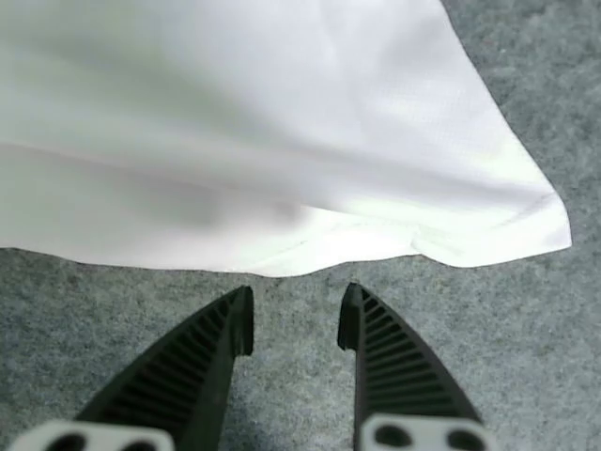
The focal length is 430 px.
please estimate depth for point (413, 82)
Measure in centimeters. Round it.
Approx. 16 centimeters
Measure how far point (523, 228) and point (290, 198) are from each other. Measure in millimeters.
Approx. 92 millimeters
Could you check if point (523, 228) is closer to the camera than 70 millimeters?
No
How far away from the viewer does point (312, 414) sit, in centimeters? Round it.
Approx. 19 centimeters
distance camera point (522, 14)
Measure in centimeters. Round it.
Approx. 16 centimeters
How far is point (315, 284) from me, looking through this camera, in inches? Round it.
Approx. 7 inches
